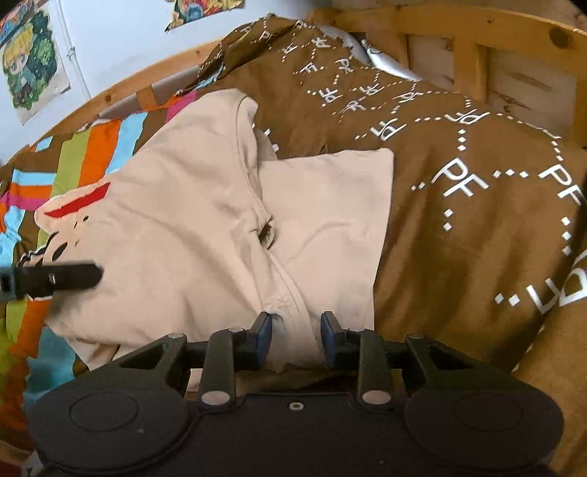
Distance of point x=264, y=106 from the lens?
42.7 cm
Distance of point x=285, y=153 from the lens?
32.3 cm
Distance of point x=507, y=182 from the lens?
11.9 cm
